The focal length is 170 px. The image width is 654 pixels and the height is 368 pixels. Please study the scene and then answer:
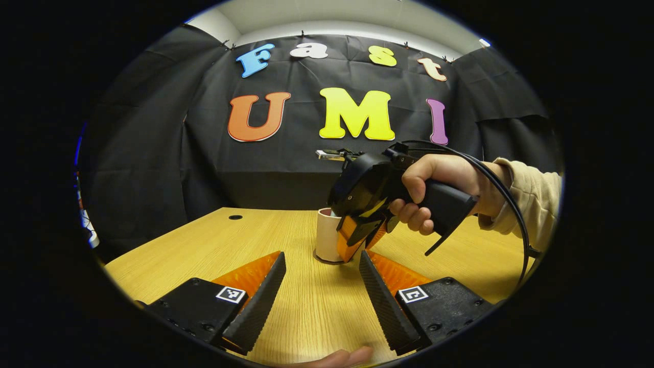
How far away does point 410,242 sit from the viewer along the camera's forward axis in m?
0.347

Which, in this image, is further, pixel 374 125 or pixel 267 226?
pixel 374 125

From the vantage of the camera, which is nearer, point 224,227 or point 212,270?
point 212,270

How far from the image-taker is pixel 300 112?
25.08 inches

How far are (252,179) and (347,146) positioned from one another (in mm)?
425

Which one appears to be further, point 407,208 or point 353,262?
point 353,262

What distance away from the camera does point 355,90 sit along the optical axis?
635 mm

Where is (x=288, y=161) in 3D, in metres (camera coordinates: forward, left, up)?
(0.638, 0.141, 0.120)

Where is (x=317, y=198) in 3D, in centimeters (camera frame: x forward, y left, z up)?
(67.7, 2.7, -5.1)

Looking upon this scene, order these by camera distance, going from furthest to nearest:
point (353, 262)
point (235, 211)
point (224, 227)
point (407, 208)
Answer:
point (235, 211) > point (224, 227) > point (353, 262) > point (407, 208)

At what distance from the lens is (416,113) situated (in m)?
0.654

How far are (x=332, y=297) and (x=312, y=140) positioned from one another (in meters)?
0.613

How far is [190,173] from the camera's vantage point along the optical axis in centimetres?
56.4

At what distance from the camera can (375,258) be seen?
12.7cm

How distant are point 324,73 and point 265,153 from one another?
540 millimetres

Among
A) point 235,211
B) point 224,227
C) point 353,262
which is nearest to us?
point 353,262

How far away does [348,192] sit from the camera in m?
0.166

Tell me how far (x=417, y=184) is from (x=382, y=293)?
0.128 meters

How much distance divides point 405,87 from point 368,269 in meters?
0.983

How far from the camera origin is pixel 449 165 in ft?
0.461

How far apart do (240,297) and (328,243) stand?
21.2 centimetres

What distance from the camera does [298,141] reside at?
0.640 meters

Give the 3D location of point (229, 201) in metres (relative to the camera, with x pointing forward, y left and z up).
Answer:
(0.652, 0.428, -0.072)
